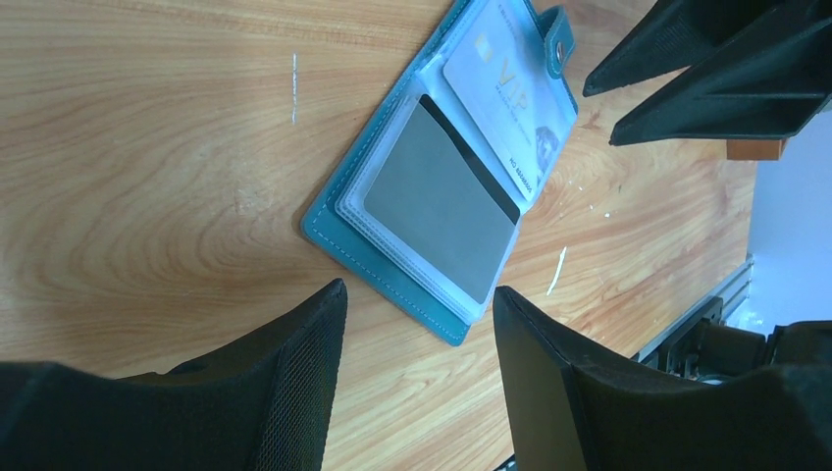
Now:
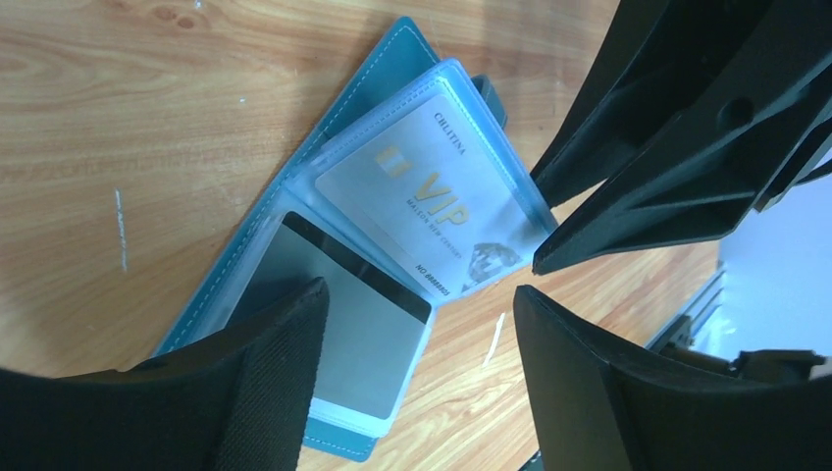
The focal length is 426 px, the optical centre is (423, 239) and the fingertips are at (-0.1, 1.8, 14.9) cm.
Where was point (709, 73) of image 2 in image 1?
out of view
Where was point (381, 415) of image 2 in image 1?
[477, 298]
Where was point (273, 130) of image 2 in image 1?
[404, 29]
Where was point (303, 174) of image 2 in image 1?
[430, 63]
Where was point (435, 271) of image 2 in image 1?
[520, 163]
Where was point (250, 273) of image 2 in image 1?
[386, 154]
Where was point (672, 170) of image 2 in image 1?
[755, 60]
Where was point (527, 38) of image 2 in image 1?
out of view
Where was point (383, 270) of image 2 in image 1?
[488, 167]
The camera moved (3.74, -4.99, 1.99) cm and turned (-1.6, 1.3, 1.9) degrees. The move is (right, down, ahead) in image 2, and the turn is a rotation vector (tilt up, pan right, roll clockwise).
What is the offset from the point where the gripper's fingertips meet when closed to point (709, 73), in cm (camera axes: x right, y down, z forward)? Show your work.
Match in image 1: out of view, so can't triangulate
Depth by eye ≈ 14.9 cm
Right of the camera ≈ 10.2 cm
Down from the camera ≈ -5.9 cm
From the fingertips = (right, down, depth) - fingertips = (10.2, -5.9, 14.9) - (-0.1, 1.8, 14.9) = (10.3, -7.7, 0.0) cm
Between the fingers? no
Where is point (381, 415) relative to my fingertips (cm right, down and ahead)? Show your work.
Match in image 1: (477, 298)
Lens distortion: small
With the camera's turn undone = (477, 298) rotated by (1.6, -1.3, -1.9) degrees = (469, 284)
Parallax in y = 284 - 415 = -131 px
Pixels from centre = 284 - 239 = 45 px
Depth = (focal length · move down - pixels from centre · move ahead) / parallax = (426 · (-4.99) - 45 · 1.99) / (-131) = (-2125.74 - 89.55) / (-131) = -2215.29 / (-131) = 16.9 cm
Right of the camera = (x - centre x) · depth / focal length = (381 - 423) · 16.9 / 426 = -1.7 cm
Down from the camera = (y - centre y) · depth / focal length = (415 - 239) · 16.9 / 426 = 7.0 cm
From the fingertips = (right, down, depth) - fingertips = (-1.7, 7.0, 16.9) - (-0.1, 1.8, 14.9) = (-1.6, 5.2, 2.0) cm
Between the fingers? no
